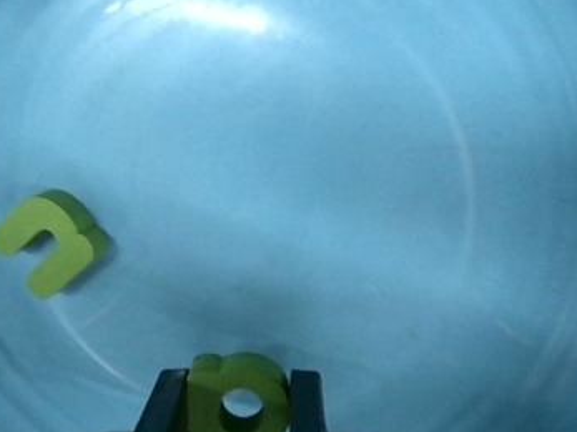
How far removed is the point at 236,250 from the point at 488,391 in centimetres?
7.3

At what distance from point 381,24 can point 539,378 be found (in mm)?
95

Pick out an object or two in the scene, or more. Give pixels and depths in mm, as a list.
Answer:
- bright blue plate [406,115]: 153 mm

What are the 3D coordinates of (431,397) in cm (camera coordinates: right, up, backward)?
(3.7, -4.7, -17.0)

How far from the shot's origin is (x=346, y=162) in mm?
158

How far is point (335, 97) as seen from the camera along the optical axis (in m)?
0.15

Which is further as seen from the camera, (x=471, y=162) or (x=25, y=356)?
(x=25, y=356)

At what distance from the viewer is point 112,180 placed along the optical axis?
164mm

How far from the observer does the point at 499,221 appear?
158 mm

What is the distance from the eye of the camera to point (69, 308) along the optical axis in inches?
6.89

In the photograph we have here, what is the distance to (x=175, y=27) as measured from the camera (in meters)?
0.15

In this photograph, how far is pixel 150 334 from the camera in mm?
175

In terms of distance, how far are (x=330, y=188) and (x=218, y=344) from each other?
0.05 metres

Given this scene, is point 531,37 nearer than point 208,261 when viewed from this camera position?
Yes

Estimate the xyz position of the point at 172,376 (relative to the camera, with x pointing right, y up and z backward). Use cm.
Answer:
(-2.8, -3.9, -15.7)

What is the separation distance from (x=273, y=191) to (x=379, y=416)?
0.07 m

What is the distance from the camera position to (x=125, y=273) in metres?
0.17
